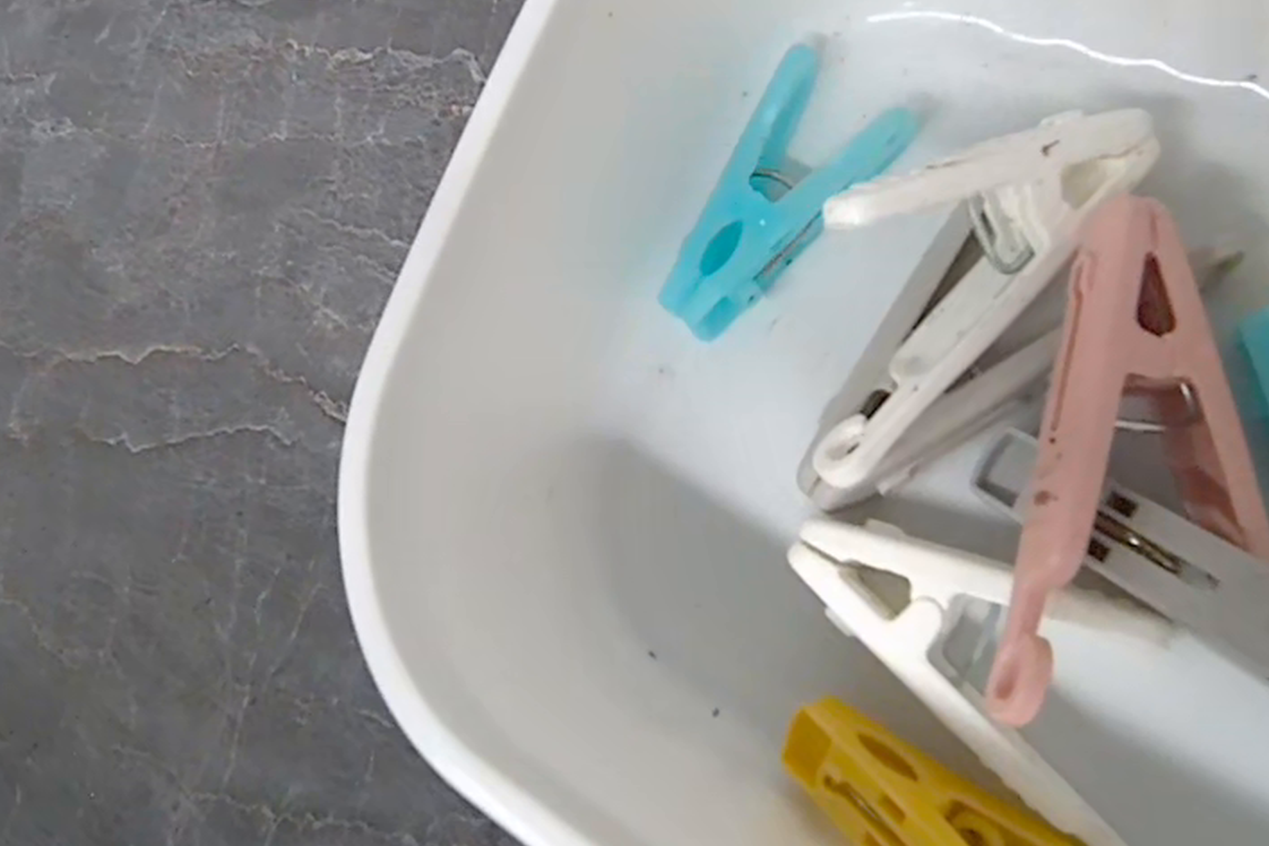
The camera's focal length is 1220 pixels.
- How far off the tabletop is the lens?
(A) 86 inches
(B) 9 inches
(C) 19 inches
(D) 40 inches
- (B)
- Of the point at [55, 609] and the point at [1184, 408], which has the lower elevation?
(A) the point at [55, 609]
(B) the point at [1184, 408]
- (A)
